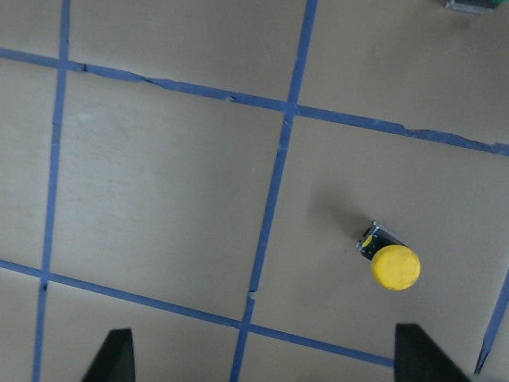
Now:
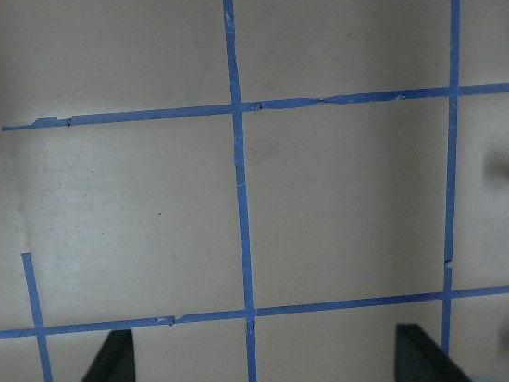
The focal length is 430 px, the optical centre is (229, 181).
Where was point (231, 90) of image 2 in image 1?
[60, 44]
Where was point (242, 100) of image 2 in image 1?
[69, 58]
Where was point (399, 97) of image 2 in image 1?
[228, 98]
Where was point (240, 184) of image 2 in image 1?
[54, 143]
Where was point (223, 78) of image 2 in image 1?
[54, 30]
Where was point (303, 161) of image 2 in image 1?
[118, 138]
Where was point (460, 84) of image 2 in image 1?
[299, 102]
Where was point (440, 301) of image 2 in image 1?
[236, 331]
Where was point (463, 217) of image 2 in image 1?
[276, 250]
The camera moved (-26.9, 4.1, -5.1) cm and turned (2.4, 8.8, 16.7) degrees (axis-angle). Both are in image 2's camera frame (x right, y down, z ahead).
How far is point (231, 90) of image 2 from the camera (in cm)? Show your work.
In image 1: (60, 44)
Lens distortion: small
With the camera's turn undone = (60, 44) rotated by (-2.4, -8.8, -16.7) degrees = (-52, 121)
Disparity in x = -52 − 231 = -283 px
Pixels from centre = -52 − 229 = -281 px
Depth = (focal length × move right − pixels from centre × move ahead) ÷ disparity = (430 × (-26.9) − (-281) × (-5.1)) ÷ (-283) = (-11567 − 1433.1) ÷ (-283) = -13000.1 ÷ (-283) = 45.9 cm
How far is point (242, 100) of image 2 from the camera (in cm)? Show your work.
In image 1: (69, 58)
Lens distortion: small
With the camera's turn undone = (69, 58) rotated by (-2.4, -8.8, -16.7) degrees = (-38, 133)
Disparity in x = -38 − 242 = -280 px
Pixels from centre = -38 − 229 = -267 px
Depth = (focal length × move right − pixels from centre × move ahead) ÷ disparity = (430 × (-26.9) − (-267) × (-5.1)) ÷ (-280) = (-11567 − 1361.7) ÷ (-280) = -12928.7 ÷ (-280) = 46.2 cm
